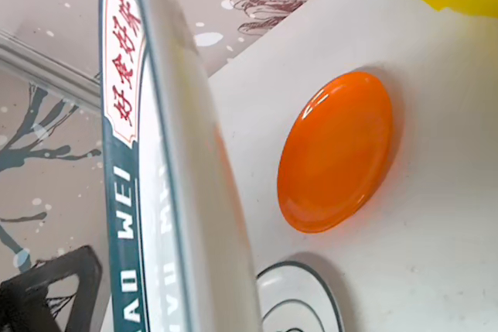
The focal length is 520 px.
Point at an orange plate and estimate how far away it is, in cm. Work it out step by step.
Pixel: (332, 166)
Edge pixels: (310, 233), (364, 72)
Apparent size = sqrt((364 - 310)^2 + (233 - 72)^2) = 170 px
Actual size ≈ 14.8 cm
Distance = focal length * actual size / apparent size = 520 * 14.8 / 170 = 45.3 cm
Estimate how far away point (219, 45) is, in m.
0.828
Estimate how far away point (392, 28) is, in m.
0.518
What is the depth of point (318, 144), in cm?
52.5
